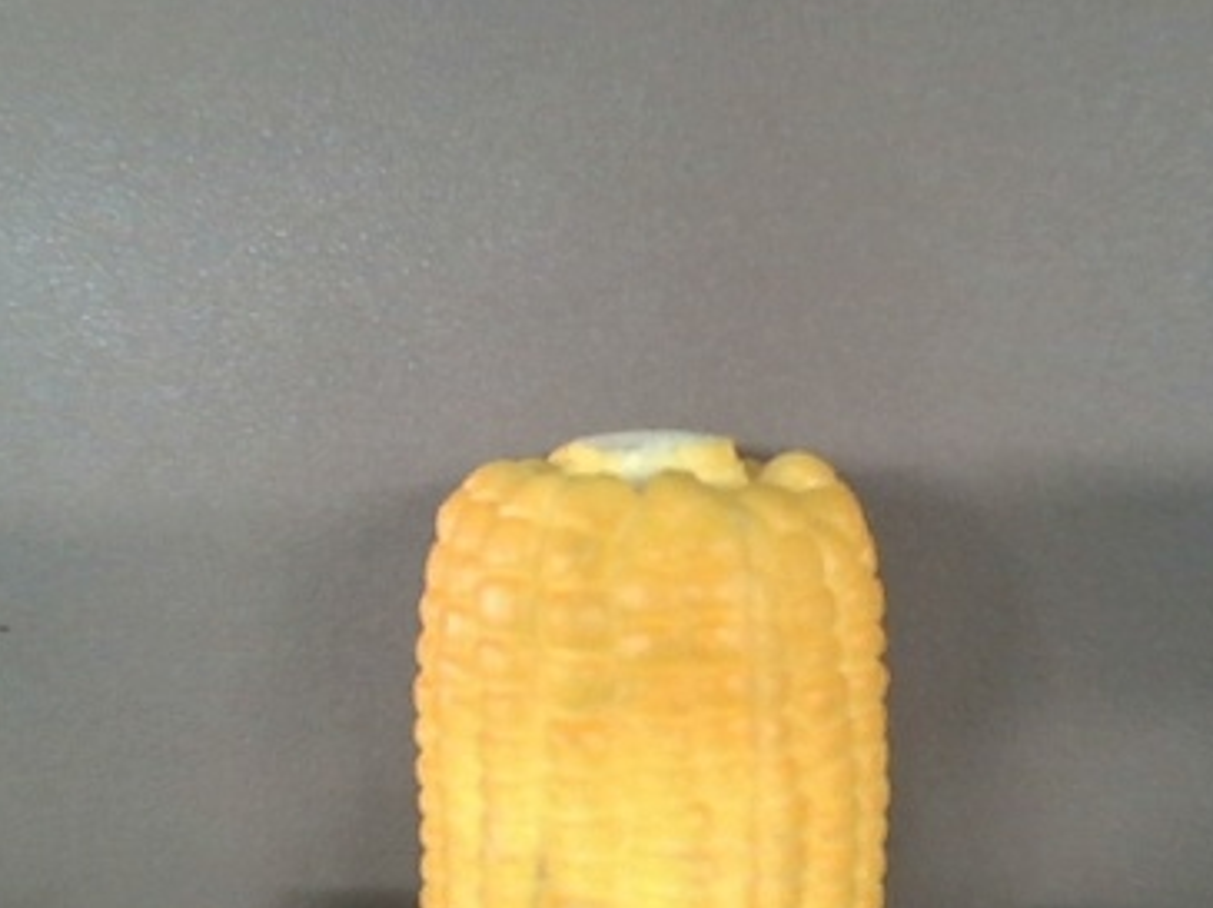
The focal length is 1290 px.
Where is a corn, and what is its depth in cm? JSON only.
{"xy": [656, 676], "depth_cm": 12.3}
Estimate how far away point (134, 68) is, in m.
0.165
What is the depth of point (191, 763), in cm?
17.4
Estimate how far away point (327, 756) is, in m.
0.172
